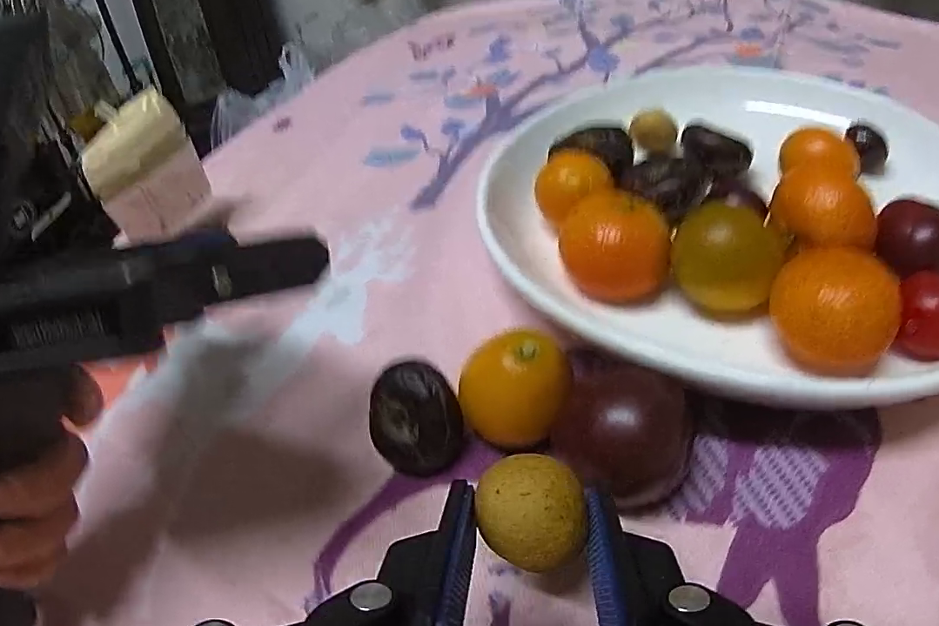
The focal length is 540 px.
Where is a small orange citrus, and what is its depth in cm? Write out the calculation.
Position in the image: (516, 387)
Edge pixels: (486, 443), (539, 331)
Apparent span = sqrt((539 - 486)^2 + (443 - 331)^2) = 124 px
Real span: about 3.7 cm
Depth = focal length * real span / apparent span = 540 * 3.7 / 124 = 16.1 cm
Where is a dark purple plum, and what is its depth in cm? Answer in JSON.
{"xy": [629, 435], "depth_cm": 13.5}
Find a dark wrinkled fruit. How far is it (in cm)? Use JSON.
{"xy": [416, 418], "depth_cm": 16.4}
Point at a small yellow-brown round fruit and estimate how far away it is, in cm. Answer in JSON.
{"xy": [531, 509], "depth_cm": 11.2}
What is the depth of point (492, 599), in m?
0.144
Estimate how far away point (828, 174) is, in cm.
16.5
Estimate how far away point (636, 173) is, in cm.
22.4
